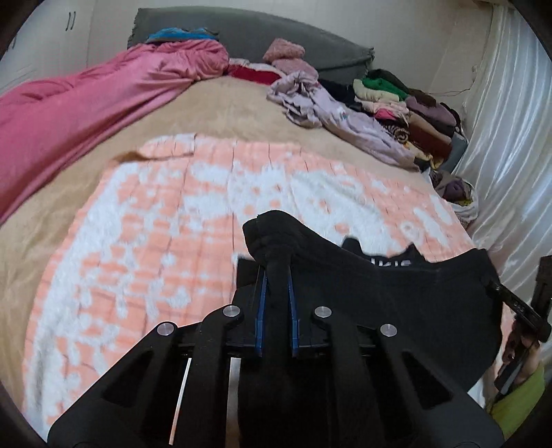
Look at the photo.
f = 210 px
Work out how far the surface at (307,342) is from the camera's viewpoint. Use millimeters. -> 63 millimeters.
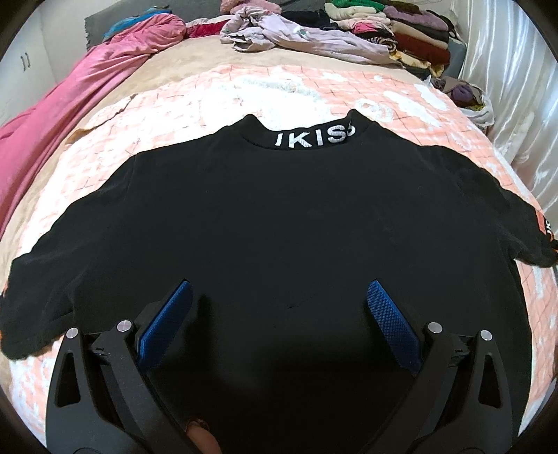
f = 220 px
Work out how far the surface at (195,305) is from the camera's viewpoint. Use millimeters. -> 112 millimeters.
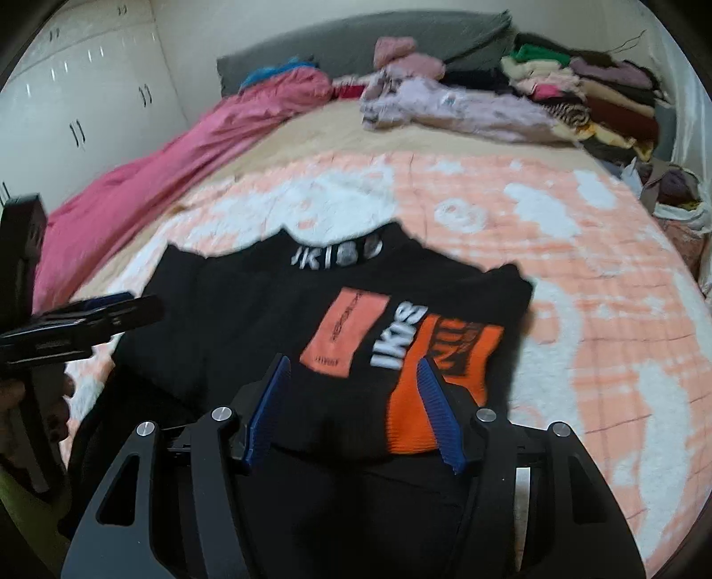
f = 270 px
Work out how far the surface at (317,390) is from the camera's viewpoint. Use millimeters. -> 161 millimeters.
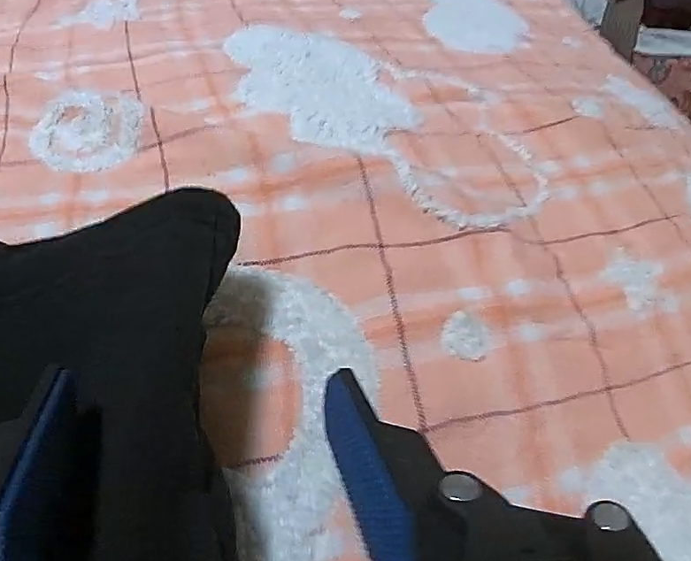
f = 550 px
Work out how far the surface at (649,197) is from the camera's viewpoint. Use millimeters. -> 254 millimeters.
